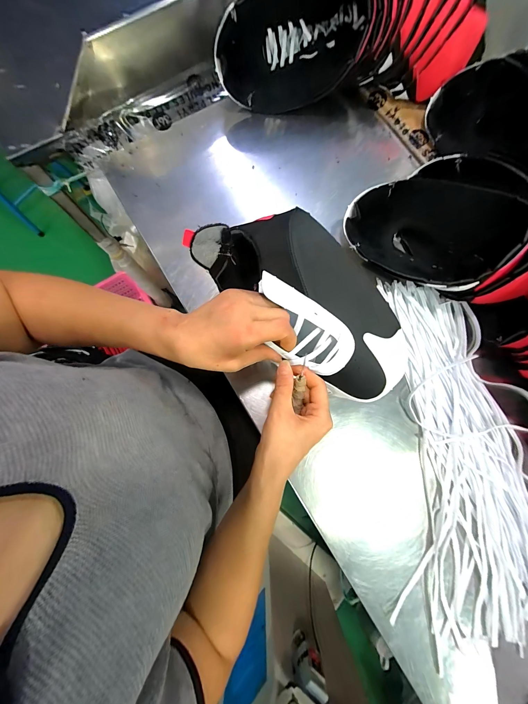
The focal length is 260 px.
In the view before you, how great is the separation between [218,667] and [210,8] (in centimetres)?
88.5

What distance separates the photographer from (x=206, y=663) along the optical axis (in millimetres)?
247

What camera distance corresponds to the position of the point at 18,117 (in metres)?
0.54

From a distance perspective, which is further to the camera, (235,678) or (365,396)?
(235,678)

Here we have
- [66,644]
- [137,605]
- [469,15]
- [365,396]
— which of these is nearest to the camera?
[66,644]

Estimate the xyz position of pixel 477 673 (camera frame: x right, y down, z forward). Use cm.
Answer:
(26.6, 40.0, 32.0)

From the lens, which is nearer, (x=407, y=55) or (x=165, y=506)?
(x=165, y=506)

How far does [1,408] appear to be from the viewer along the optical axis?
0.17 meters

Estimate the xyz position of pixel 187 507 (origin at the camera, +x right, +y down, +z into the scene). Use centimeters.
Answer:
(-6.3, 12.9, 21.3)

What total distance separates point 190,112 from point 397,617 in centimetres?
87.4

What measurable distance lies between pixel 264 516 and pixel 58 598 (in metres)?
0.17

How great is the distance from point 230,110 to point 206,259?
41.4 cm

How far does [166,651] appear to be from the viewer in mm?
209

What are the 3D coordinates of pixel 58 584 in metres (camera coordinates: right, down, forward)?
(-0.120, 0.136, 0.150)

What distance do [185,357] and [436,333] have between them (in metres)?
0.37

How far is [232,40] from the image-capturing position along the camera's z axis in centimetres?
41.0

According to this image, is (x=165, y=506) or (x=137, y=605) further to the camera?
(x=165, y=506)

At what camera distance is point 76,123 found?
444mm

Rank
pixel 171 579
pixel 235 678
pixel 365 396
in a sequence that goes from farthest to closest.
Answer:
pixel 235 678 > pixel 365 396 > pixel 171 579

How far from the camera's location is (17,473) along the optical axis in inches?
6.10

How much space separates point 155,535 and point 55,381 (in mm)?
137

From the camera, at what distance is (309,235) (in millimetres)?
265

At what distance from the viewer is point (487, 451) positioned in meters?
0.35
